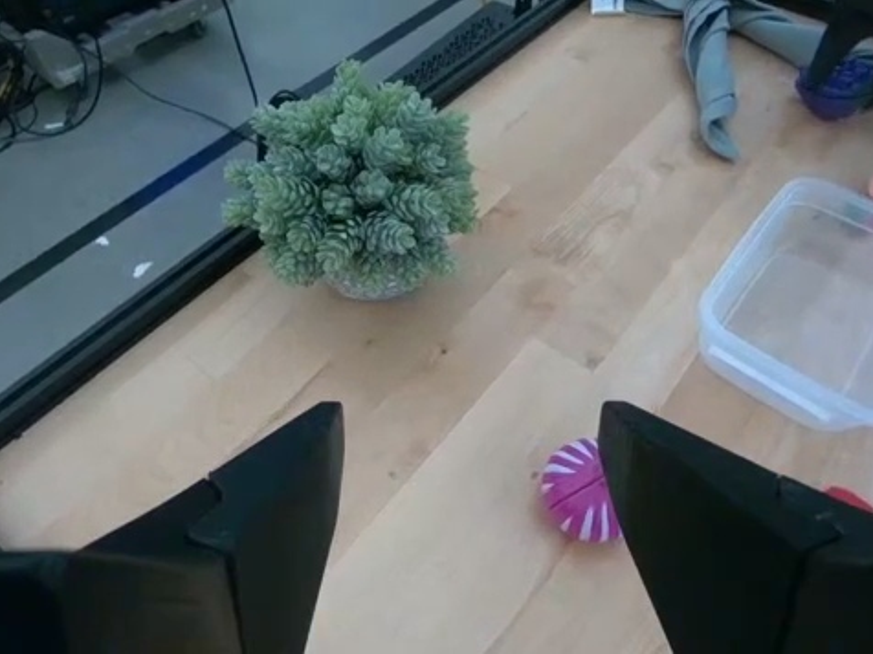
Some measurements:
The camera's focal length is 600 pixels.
What depth would a depth sensor at the camera report for the bushy green plant (meters)?
Answer:
0.325
Relative to the gripper, is the bushy green plant on the left? Write 1 for yes and 0 for no.
Answer:
1
How far left or right should I steer the arm to line up with the magenta ball (meters)? Count left as positive.
Answer:
-0.068
Is the magenta ball still farther away than 0.081 m along the line the tool tip is pointing? Write 1 for yes and 0 for no.
Answer:
1
